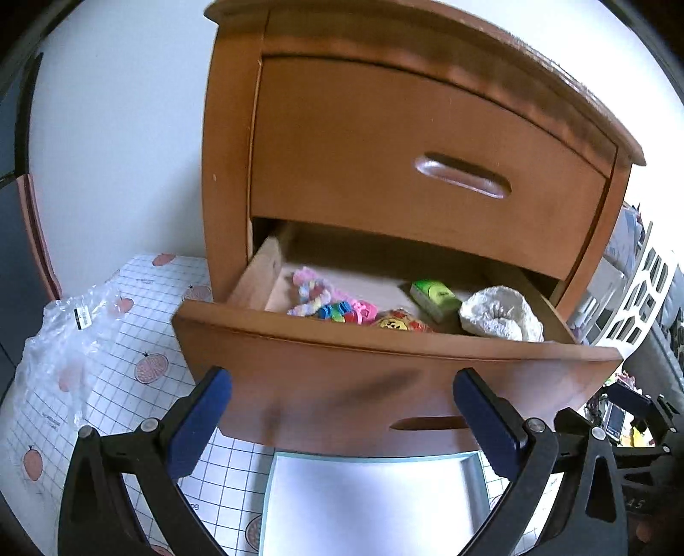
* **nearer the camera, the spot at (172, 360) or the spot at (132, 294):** the spot at (172, 360)
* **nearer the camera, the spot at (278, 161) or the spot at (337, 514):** the spot at (278, 161)
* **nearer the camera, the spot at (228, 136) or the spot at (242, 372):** the spot at (242, 372)
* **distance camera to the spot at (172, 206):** 57 cm
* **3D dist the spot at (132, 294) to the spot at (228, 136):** 52 cm
